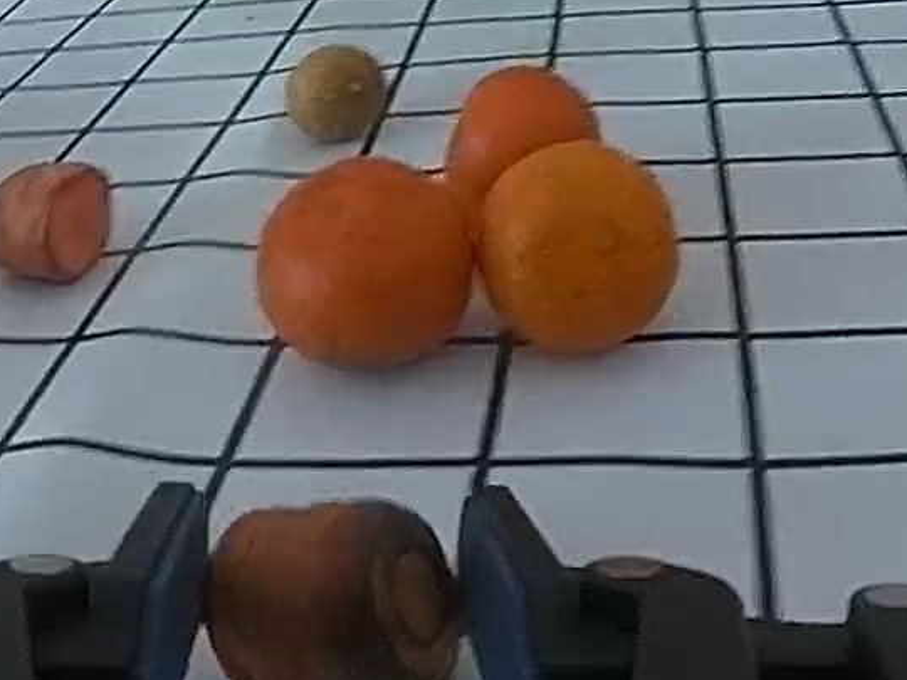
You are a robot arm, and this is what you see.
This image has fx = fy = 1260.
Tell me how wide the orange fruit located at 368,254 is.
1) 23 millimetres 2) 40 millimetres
2)
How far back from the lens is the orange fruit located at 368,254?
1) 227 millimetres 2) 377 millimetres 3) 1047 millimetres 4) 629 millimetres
1)
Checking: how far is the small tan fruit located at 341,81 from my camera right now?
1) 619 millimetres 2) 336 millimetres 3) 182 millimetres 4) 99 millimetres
2)
